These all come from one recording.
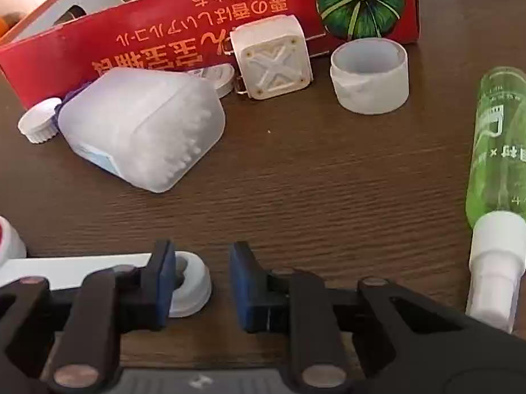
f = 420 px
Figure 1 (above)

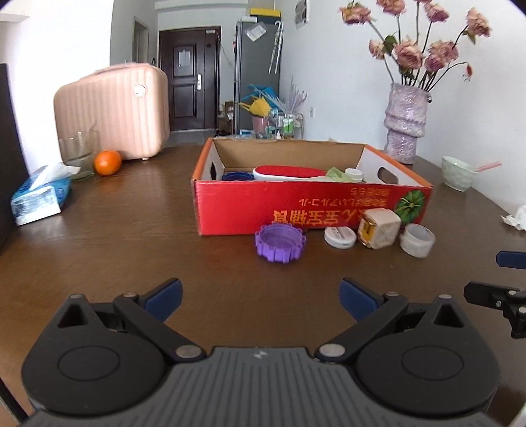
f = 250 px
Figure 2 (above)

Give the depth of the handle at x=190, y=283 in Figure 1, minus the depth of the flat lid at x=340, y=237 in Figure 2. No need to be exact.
-135 millimeters
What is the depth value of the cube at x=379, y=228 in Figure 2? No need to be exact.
268 millimeters
